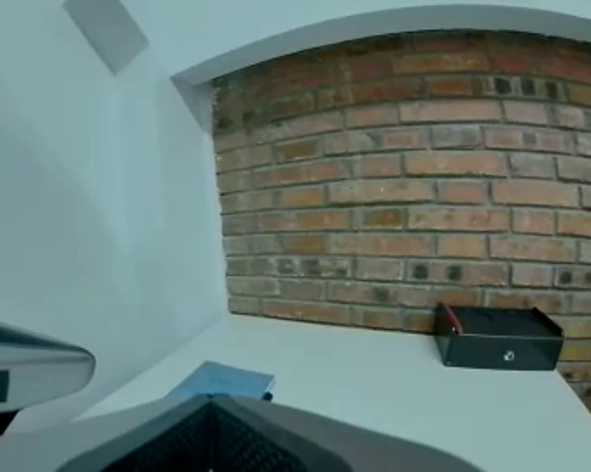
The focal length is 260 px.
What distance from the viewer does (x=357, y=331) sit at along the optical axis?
632 mm

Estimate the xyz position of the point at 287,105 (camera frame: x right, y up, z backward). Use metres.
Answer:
(-0.009, 0.331, -0.657)

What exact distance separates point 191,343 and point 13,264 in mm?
423

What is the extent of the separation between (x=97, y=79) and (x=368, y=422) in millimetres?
910

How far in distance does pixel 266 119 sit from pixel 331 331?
0.558 metres

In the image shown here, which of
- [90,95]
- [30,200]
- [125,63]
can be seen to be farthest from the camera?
[125,63]

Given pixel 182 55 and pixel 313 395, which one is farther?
pixel 182 55

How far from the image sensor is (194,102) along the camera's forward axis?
659 millimetres

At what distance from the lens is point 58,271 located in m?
0.400

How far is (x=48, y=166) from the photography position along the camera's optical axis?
388 mm

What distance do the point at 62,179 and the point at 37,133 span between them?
0.371 ft

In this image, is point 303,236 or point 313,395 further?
point 303,236

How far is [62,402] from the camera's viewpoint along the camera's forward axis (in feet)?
1.161

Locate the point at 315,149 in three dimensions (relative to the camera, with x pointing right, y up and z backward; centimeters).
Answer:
(5.3, 20.9, -65.0)

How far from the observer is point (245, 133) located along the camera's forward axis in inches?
27.27

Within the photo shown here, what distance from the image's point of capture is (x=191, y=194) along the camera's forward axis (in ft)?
2.071

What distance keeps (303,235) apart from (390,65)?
45.6 cm

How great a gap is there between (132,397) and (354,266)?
55.0cm

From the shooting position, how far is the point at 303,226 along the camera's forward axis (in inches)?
26.51

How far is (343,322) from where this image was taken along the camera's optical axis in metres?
0.661

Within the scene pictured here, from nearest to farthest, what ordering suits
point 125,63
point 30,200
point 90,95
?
1. point 30,200
2. point 90,95
3. point 125,63

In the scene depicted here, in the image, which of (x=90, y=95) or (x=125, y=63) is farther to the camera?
(x=125, y=63)

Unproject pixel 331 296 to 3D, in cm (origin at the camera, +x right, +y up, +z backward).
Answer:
(9.3, -14.9, -66.5)
